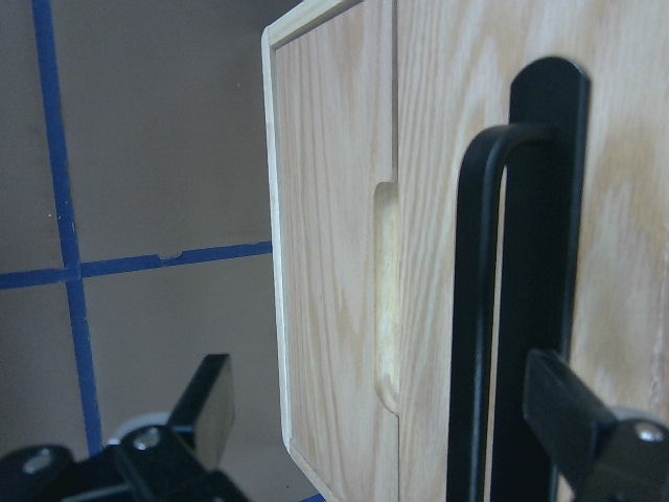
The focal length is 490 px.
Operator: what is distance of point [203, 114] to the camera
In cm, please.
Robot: 34.0
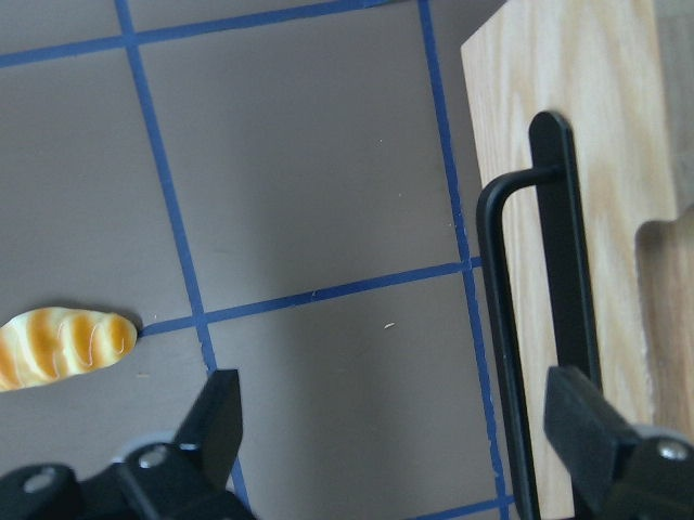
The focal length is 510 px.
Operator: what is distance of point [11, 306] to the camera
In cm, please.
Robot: 41.7
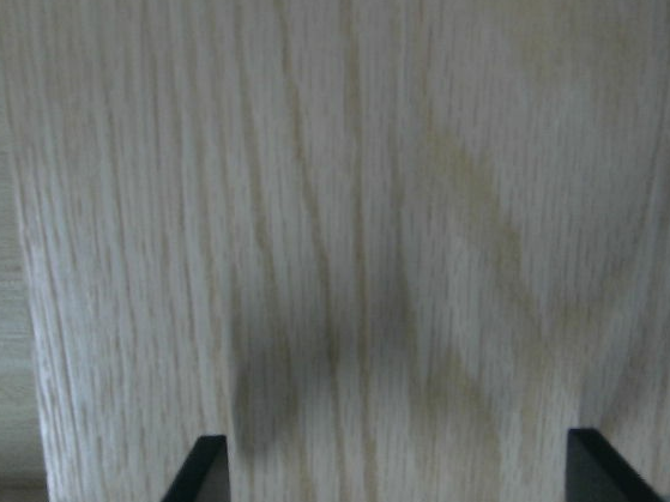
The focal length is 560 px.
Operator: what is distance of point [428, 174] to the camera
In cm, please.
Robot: 15.6
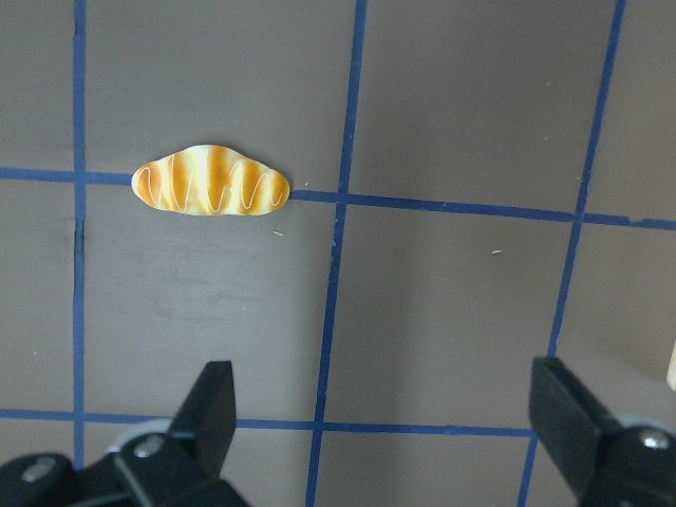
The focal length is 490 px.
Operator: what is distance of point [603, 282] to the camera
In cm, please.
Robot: 51.0
